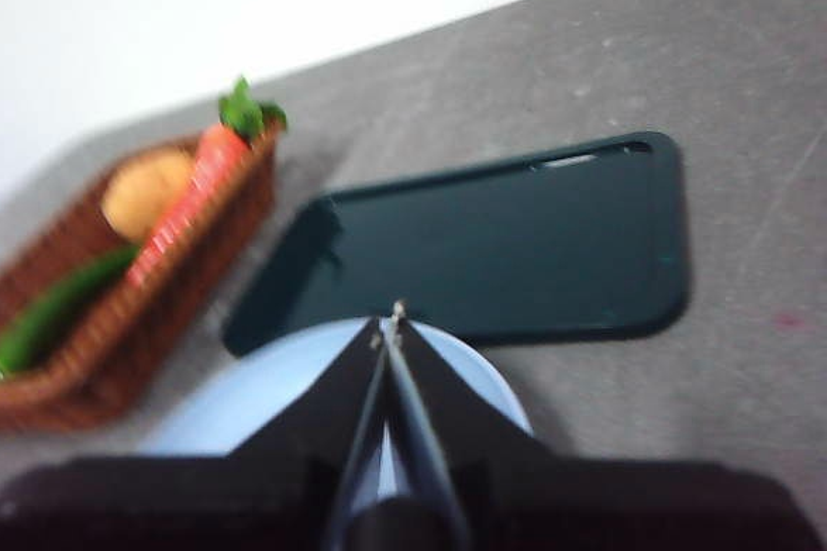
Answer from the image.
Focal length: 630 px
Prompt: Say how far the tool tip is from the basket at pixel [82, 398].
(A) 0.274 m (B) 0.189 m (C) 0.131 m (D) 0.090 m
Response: A

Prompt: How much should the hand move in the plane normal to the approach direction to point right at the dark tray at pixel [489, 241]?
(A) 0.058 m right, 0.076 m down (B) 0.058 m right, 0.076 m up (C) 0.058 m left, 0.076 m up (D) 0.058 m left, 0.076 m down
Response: A

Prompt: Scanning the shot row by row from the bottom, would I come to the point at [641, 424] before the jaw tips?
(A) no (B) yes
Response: B

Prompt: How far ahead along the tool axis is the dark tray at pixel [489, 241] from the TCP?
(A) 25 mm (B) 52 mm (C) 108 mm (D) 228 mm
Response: D

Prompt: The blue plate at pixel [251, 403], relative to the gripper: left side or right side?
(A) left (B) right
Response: A

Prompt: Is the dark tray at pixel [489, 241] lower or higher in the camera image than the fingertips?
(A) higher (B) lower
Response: A

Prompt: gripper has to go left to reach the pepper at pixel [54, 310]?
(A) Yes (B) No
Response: A

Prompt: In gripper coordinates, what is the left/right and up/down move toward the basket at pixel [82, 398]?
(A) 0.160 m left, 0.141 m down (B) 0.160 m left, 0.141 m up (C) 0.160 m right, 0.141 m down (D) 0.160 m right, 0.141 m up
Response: A

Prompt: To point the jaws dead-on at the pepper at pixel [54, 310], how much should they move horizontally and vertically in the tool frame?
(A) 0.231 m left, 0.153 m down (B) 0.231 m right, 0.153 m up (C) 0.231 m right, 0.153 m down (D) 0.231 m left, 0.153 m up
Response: A

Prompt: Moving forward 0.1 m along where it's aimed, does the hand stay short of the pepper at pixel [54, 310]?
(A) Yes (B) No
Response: A

